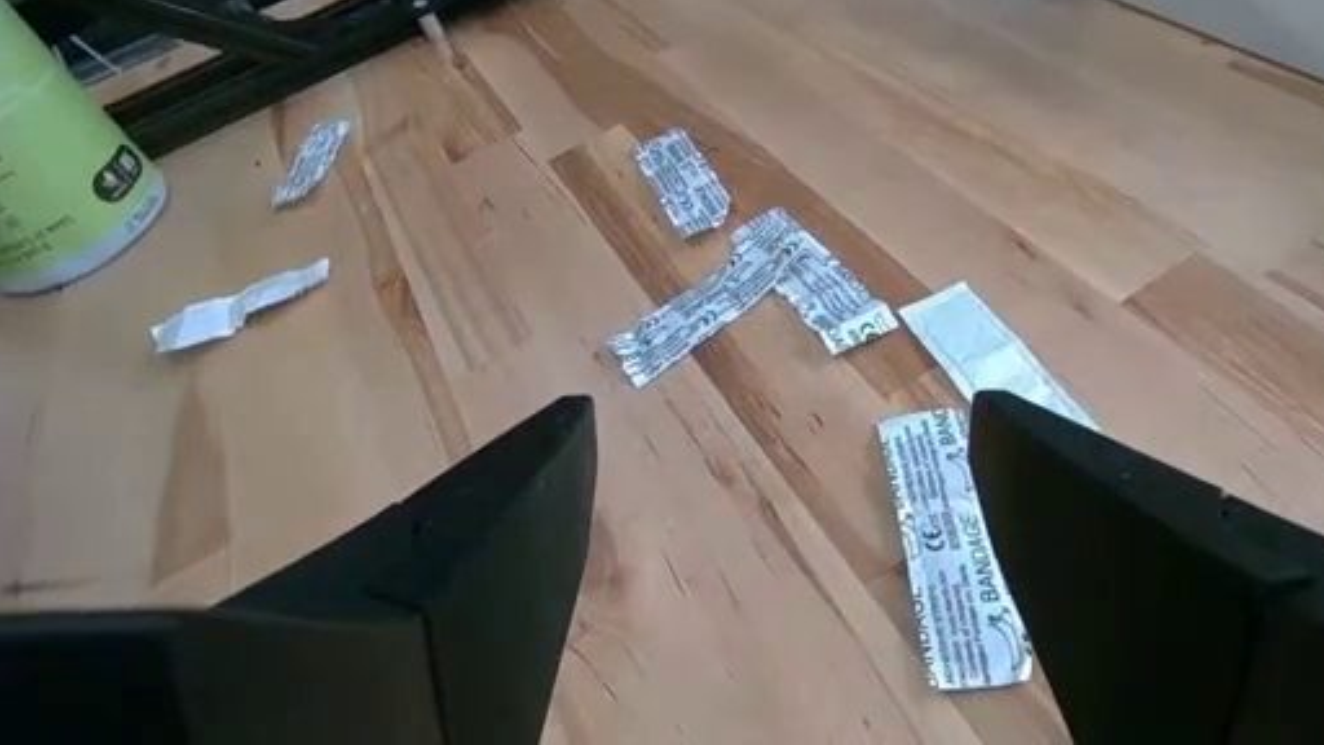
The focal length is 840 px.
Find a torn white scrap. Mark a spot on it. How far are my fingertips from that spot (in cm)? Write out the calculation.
Where the fingertips would meet: pixel (798, 420), depth ≈ 10.9 cm
Torn white scrap: pixel (210, 319), depth ≈ 40.0 cm
Forward = object depth − fingertip depth = 40.0 − 10.9 = 29.1 cm
Right of the fingertips ≈ -25.4 cm
Down from the fingertips ≈ 0.2 cm
Straight-line distance = √(forward² + right² + down²) = √(29.1² + (-25.4)² + 0.2²) = 38.6 cm
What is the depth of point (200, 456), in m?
0.347
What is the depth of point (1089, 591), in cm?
7.9
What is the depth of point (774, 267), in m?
0.344
